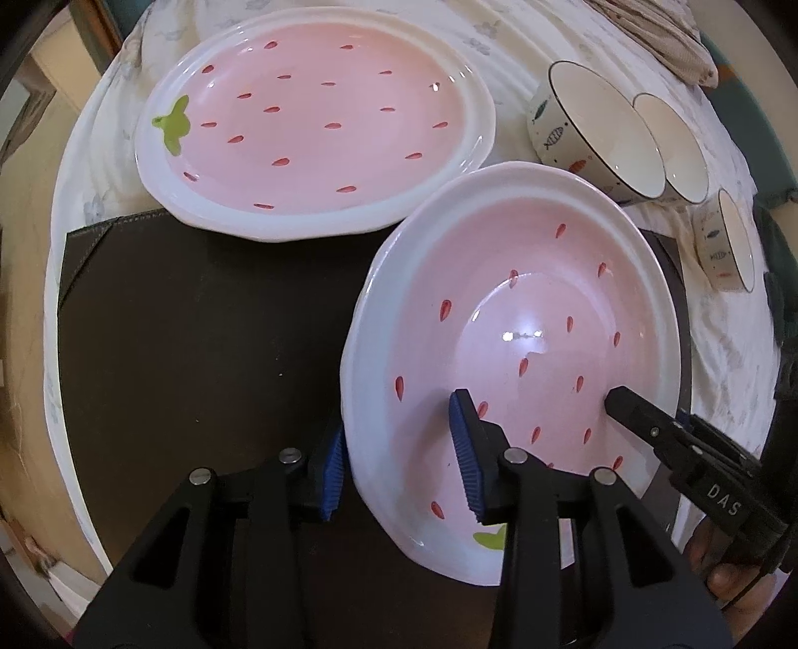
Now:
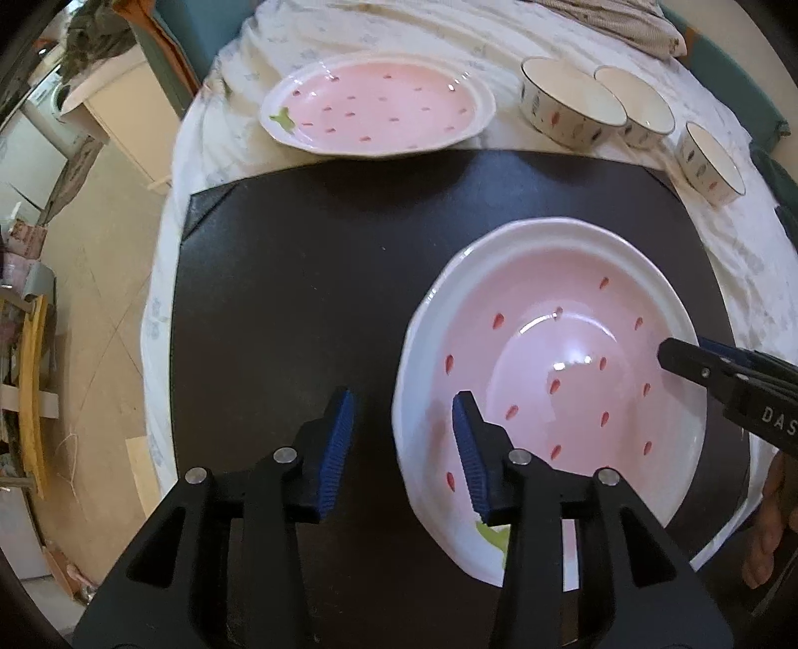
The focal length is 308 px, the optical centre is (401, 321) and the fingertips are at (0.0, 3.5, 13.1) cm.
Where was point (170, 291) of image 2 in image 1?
[56, 365]
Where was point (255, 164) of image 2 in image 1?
[131, 196]
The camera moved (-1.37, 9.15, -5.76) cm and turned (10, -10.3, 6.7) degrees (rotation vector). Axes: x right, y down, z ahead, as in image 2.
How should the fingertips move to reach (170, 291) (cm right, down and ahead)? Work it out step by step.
In image 1: (56, 365)
Lens distortion: too large to triangulate
Depth by eye ~ 16.7 cm
Right of the camera ~ -15.9 cm
Down from the camera ~ -2.0 cm
From the fingertips = (right, down, depth) - fingertips = (-15.9, -2.0, 16.7) - (0.0, 3.5, 13.1) = (-15.9, -5.5, 3.6) cm
Between the fingers? no
